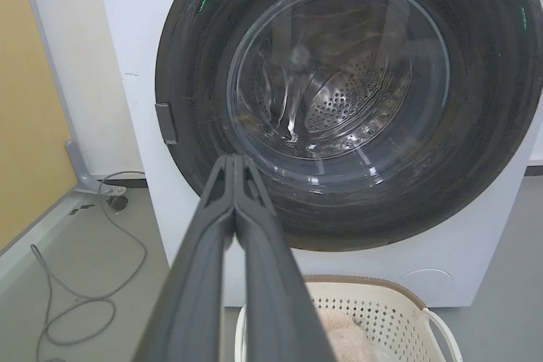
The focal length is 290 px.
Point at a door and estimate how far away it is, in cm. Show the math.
Position in the image: (484, 118)
Opposite edges: (155, 96), (539, 96)
Apparent size = 539 − 155 = 384 px
Physical size ≈ 48.1 cm
Depth = focal length × physical size ÷ apparent size = 290 × 48.1 ÷ 384 = 36.3 cm
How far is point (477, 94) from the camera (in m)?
0.359
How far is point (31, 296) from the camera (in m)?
0.734
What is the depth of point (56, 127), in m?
0.988
